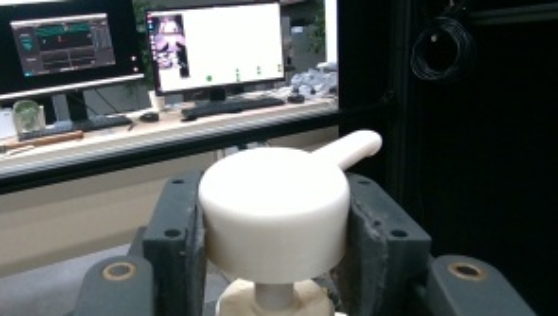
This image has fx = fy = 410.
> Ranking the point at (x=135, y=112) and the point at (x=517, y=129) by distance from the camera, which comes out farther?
the point at (x=135, y=112)
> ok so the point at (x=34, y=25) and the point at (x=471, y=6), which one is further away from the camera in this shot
the point at (x=34, y=25)
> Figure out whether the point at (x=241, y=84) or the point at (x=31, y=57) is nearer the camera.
the point at (x=31, y=57)
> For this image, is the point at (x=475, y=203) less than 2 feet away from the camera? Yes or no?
no
